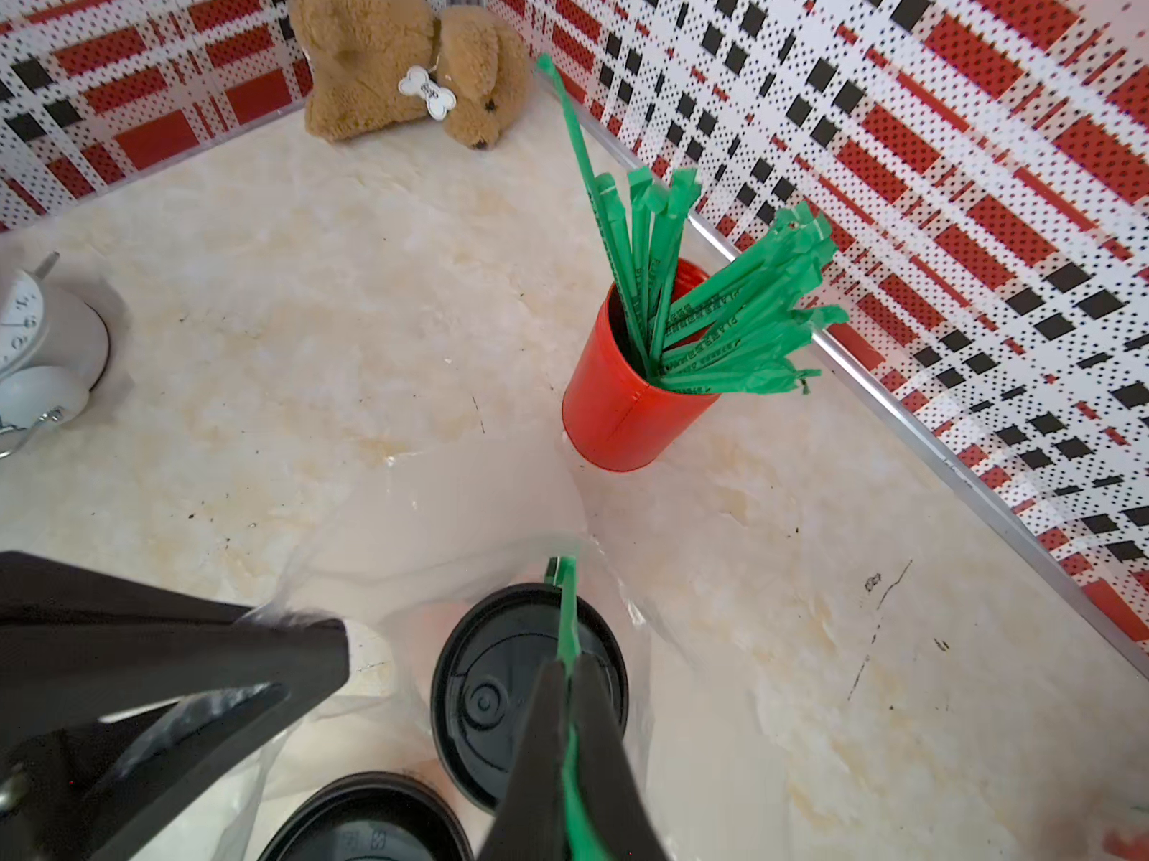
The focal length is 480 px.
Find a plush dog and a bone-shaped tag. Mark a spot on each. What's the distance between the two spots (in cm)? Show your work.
Plush dog: pixel (367, 40), depth: about 44.2 cm
Bone-shaped tag: pixel (415, 85), depth: about 47.9 cm
Offset across the image: about 3.7 cm
Depth offset = 47.9 - 44.2 = 3.7 cm
Total distance = sqrt(offset across the image^2 + depth offset^2) = sqrt(3.7^2 + 3.7^2) = 5.2 cm
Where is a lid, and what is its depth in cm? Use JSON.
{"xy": [501, 643], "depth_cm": 21.1}
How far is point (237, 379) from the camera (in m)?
0.413
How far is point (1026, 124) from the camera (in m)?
0.353
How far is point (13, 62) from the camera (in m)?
0.397
